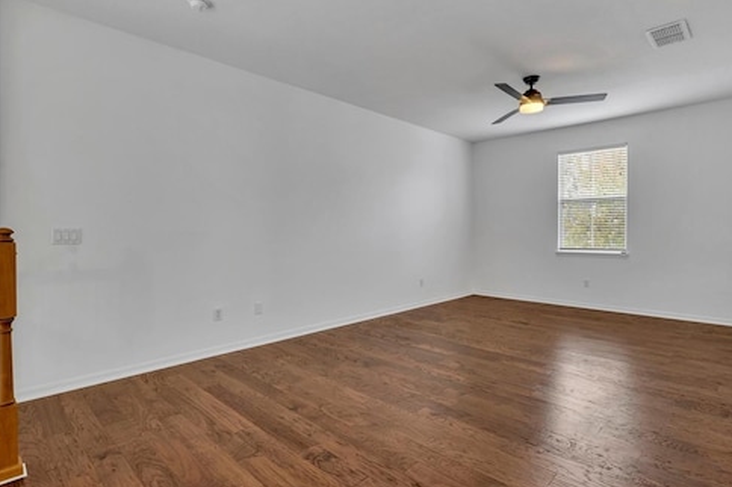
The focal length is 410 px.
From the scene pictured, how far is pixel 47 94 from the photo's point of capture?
2876 millimetres

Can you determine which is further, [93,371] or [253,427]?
[93,371]

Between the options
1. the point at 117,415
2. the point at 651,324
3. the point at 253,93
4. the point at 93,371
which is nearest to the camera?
the point at 117,415

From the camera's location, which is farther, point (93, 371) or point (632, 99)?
point (632, 99)

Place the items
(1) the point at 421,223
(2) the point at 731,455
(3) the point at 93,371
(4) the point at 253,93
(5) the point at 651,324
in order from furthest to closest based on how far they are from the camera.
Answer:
(1) the point at 421,223 > (5) the point at 651,324 > (4) the point at 253,93 > (3) the point at 93,371 > (2) the point at 731,455

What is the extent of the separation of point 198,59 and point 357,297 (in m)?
3.06

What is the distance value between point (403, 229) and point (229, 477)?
13.6 ft

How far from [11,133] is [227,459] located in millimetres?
2558

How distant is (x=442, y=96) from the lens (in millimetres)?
4524

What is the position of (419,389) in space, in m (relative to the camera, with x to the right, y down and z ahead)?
(0.39, 1.05, 2.94)

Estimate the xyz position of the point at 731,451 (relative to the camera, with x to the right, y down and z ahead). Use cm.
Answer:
(187, 106, 206)

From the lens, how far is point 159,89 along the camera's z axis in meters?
3.37

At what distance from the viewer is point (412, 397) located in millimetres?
2810

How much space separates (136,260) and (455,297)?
4777 mm

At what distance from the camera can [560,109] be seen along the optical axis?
4.90 meters

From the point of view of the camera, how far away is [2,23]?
8.86ft

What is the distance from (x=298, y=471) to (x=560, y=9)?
10.6ft

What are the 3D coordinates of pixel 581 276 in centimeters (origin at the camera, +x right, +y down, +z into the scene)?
(312, 47, 580)

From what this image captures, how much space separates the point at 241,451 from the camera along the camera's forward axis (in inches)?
84.9

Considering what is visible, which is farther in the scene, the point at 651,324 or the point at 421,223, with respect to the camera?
the point at 421,223

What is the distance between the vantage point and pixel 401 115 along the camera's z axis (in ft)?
17.6

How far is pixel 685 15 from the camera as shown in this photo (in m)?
2.73

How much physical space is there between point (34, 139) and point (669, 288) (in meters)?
6.64
